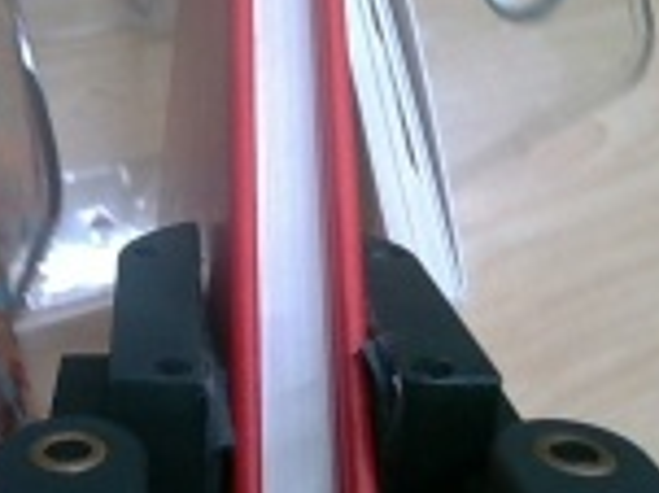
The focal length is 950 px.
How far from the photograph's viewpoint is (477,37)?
434mm

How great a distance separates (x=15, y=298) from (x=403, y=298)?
25.0 centimetres

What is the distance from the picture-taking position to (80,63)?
1.159 feet

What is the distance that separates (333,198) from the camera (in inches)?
3.66

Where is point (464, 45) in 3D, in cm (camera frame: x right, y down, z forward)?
(5.5, -8.6, 43.0)

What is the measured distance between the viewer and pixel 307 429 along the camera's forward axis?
0.272 feet

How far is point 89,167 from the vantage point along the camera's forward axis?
1.124 ft

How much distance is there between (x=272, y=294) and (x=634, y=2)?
0.212m

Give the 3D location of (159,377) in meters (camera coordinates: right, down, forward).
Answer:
(-0.014, 0.011, 0.077)

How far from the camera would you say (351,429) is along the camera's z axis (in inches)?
3.26

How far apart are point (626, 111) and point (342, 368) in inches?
15.70

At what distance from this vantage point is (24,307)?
31.9cm

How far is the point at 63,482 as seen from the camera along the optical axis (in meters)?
0.067

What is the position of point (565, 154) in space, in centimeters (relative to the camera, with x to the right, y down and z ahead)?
(9.9, -3.9, 43.5)

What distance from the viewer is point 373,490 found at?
0.081m

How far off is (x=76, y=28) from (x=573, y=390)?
0.245 metres
